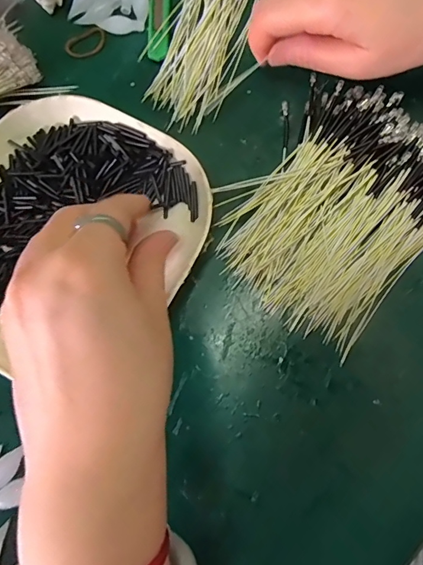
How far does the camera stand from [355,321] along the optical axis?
20.9cm

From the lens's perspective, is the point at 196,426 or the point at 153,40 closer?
the point at 196,426

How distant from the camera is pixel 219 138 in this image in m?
0.240

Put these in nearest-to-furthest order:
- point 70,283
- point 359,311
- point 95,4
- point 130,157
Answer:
1. point 70,283
2. point 359,311
3. point 130,157
4. point 95,4

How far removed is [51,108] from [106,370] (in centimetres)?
16.7

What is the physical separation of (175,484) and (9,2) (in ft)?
1.014

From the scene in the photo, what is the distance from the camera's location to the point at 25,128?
246 mm

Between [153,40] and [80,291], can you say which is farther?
[153,40]

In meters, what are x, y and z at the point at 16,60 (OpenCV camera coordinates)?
(-0.112, -0.129, 0.237)

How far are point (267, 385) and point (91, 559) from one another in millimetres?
99

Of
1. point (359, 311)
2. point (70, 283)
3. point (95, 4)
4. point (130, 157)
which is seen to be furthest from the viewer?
point (95, 4)

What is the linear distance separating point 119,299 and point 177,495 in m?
0.111

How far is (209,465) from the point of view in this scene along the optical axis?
21.9 cm

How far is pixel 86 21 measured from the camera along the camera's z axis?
25.9 cm

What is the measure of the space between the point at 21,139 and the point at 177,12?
126 millimetres

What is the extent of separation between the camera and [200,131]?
242mm

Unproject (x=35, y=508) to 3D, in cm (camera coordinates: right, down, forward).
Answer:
(-5.7, 7.3, 15.9)

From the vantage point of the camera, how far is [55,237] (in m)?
0.172

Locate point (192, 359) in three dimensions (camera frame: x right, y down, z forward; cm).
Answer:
(-0.9, 3.8, 22.6)

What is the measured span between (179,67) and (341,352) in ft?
0.624

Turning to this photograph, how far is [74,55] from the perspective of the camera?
0.260 meters

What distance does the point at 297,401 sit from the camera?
0.708 feet

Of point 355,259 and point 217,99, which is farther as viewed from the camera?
point 217,99
